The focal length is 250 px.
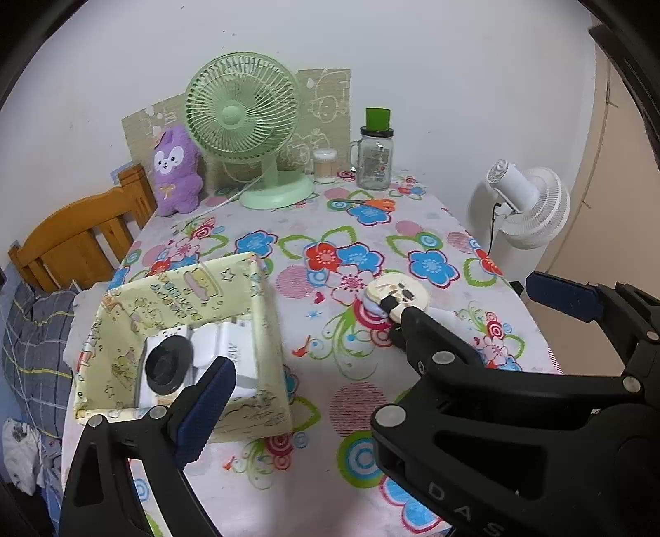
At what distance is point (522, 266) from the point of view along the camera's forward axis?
3.553 feet

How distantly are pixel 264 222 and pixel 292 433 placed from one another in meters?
0.373

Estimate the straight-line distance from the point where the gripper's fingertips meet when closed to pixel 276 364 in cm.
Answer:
7.8

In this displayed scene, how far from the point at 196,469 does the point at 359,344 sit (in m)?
0.224

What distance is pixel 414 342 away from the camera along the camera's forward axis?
0.292 feet

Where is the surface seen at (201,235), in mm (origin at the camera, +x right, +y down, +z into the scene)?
(-257, -105, 442)

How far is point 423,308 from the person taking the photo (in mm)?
293

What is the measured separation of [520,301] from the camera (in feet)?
1.017

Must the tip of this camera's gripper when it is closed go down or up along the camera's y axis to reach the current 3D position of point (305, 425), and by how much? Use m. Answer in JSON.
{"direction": "down", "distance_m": 0.095}

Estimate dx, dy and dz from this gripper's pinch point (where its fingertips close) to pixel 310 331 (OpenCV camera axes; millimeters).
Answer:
(-25, 15, 159)

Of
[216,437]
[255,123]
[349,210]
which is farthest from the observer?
[349,210]

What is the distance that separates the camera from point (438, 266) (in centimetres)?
36.2

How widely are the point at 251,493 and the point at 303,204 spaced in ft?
1.596

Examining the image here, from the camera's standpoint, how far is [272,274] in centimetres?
35.9

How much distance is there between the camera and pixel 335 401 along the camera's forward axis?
0.233m

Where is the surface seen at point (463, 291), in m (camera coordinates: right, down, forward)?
(0.186, 0.003, 0.327)

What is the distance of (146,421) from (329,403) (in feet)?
0.632

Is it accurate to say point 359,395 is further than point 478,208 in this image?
No

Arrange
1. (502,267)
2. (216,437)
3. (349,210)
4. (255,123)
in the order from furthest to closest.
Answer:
(502,267)
(349,210)
(255,123)
(216,437)

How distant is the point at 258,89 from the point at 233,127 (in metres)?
0.077

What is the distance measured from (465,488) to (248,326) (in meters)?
0.239

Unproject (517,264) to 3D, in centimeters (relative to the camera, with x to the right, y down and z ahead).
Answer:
(96.2, -12.8, 106.2)

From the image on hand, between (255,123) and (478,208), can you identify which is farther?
(478,208)

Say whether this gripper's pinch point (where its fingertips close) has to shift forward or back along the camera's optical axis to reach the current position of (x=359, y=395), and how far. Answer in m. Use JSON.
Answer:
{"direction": "forward", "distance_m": 0.106}

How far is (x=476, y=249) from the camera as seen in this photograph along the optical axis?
0.394 metres

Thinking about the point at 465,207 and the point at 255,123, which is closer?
the point at 255,123

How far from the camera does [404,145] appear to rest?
1.973 ft
